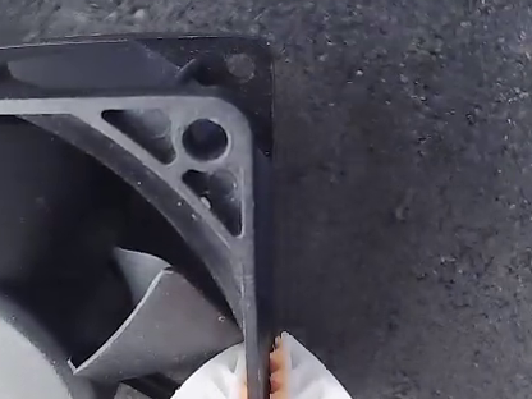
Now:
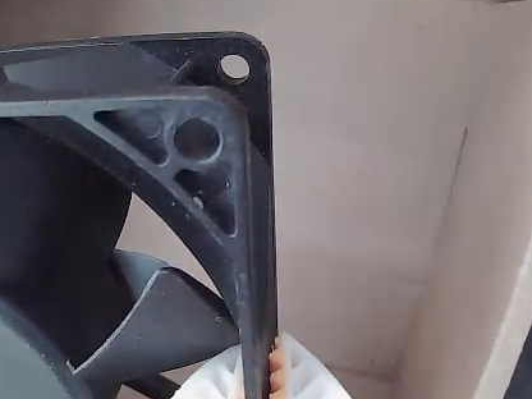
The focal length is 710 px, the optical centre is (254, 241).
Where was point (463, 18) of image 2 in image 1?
out of view
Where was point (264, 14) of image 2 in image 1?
out of view
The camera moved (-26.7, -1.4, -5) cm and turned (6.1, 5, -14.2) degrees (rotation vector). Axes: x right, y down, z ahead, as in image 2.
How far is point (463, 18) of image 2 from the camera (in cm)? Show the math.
Same point in image 1: out of view, so can't triangulate
Depth ≈ 18.4 cm
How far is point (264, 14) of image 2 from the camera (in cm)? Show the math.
Same point in image 1: out of view, so can't triangulate
Depth ≈ 19.3 cm
